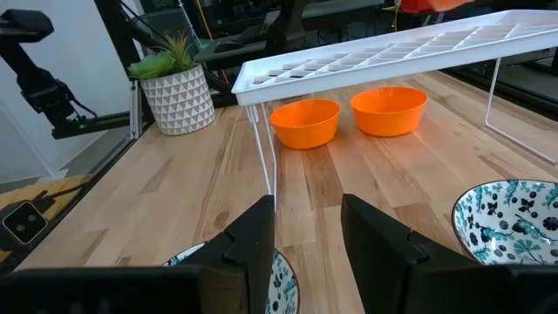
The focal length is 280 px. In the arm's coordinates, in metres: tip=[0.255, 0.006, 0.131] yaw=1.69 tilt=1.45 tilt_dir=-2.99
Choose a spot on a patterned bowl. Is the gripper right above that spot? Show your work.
Patterned bowl: pixel (504, 215)
Spot straight below the gripper: below the picture
Gap right in the picture ≈ 0.154 m
Gap up in the picture ≈ 0.096 m
Picture right, in the arm's axes = (cos(yaw), sin(yaw)) = (cos(1.69), sin(1.69)) = (-0.119, 0.993)
Picture up, in the arm's axes = (-sin(yaw), cos(yaw)) = (-0.993, -0.119)
Move = gap right × picture right + gap up × picture up = 0.154 × (-0.119, 0.993) + 0.096 × (-0.993, -0.119) = (-0.114, 0.141) m
Goal = tip + move = (0.255, 0.006) + (-0.114, 0.141) = (0.141, 0.147) m
Length of the move = √((-0.114)² + 0.141²) = 0.181 m
Lined up (within 0.02 m)? 0.181 ≥ 0.02, so no
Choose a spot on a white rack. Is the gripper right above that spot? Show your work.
White rack: pixel (527, 33)
Spot straight below the gripper: below the picture
Gap right in the picture ≈ 0.220 m
Gap up in the picture ≈ 0.195 m
Picture right, in the arm's axes = (cos(yaw), sin(yaw)) = (cos(1.69), sin(1.69)) = (-0.119, 0.993)
Picture up, in the arm's axes = (-sin(yaw), cos(yaw)) = (-0.993, -0.119)
Move = gap right × picture right + gap up × picture up = 0.220 × (-0.119, 0.993) + 0.195 × (-0.993, -0.119) = (-0.220, 0.195) m
Goal = tip + move = (0.255, 0.006) + (-0.220, 0.195) = (0.035, 0.201) m
Length of the move = √((-0.220)² + 0.195²) = 0.294 m
Lined up (within 0.02 m)? 0.294 ≥ 0.02, so no
